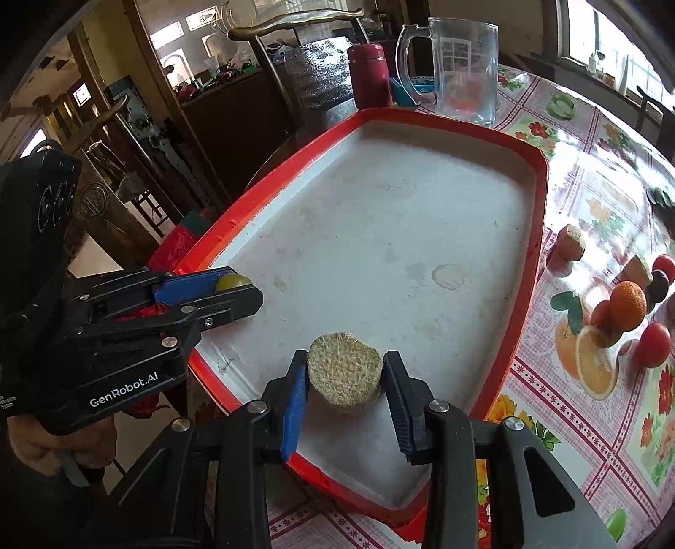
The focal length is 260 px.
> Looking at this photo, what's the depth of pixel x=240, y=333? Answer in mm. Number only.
157
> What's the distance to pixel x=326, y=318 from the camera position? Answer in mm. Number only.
151
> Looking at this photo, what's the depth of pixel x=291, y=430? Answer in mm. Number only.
73
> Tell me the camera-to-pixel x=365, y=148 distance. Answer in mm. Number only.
246
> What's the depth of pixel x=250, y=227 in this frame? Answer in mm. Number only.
202
